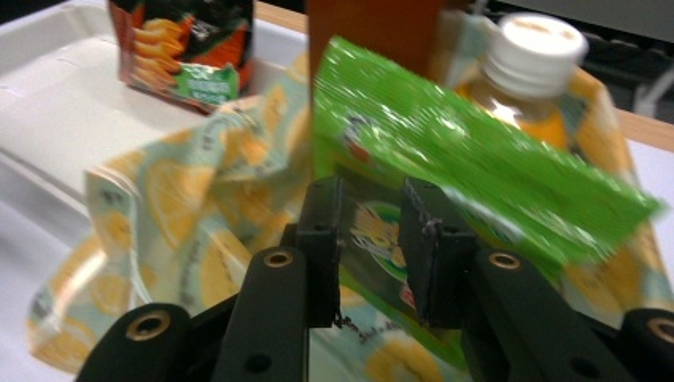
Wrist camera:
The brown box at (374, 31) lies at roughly 13.2 cm from the camera.
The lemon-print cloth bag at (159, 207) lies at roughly 14.0 cm from the camera.
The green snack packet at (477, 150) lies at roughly 11.3 cm from the camera.
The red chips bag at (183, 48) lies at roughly 27.9 cm from the camera.
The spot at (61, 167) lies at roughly 29.6 cm from the camera.
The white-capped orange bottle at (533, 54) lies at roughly 11.6 cm from the camera.
